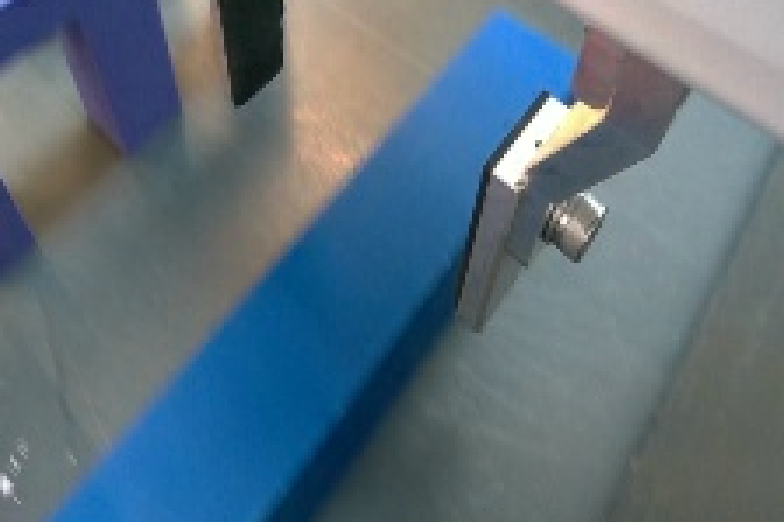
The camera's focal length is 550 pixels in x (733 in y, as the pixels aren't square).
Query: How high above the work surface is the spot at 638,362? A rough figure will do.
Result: It's 0 centimetres up.
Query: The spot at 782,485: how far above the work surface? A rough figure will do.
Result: Its height is 4 centimetres.
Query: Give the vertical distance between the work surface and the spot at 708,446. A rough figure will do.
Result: It's 2 centimetres up.
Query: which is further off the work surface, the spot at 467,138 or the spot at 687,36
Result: The spot at 687,36 is higher.
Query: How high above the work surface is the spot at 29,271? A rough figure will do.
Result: Its height is 0 centimetres.
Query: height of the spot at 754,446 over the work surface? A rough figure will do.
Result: It's 3 centimetres up.
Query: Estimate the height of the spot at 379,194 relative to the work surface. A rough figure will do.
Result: It's 4 centimetres up.
